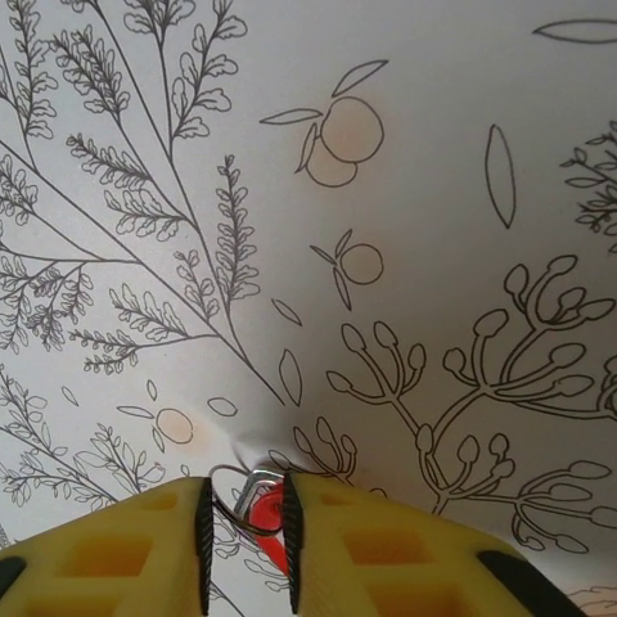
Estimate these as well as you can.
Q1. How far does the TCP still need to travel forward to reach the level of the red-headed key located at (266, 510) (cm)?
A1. 0.9 cm

